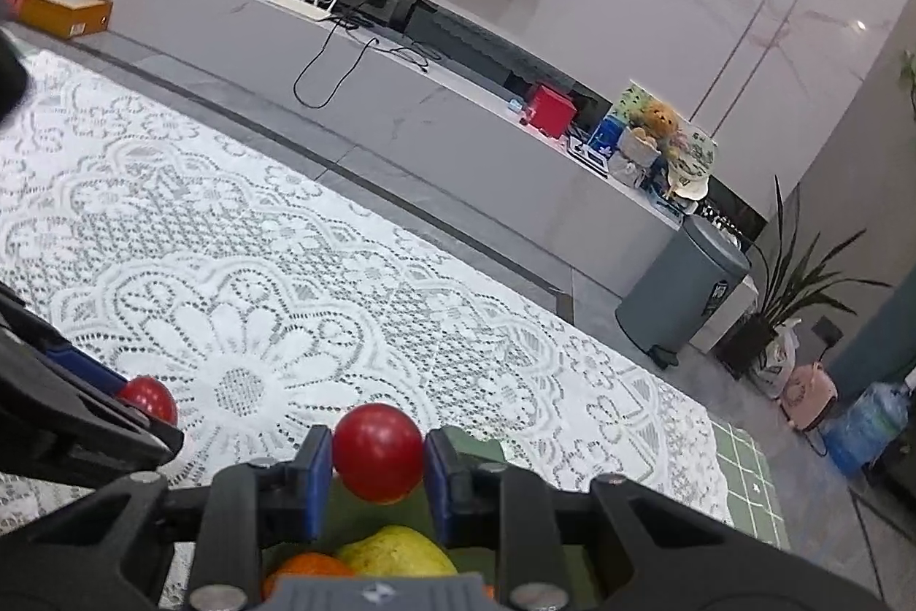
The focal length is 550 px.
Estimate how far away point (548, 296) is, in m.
1.499
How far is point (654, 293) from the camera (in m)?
1.483
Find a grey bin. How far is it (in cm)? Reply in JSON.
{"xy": [698, 266], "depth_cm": 134.4}
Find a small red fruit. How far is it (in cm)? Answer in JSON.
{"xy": [378, 447], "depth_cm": 14.5}
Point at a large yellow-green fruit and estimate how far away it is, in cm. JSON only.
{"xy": [398, 550], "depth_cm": 21.3}
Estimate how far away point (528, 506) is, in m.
0.083
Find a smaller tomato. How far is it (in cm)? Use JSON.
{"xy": [163, 401], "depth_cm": 22.8}
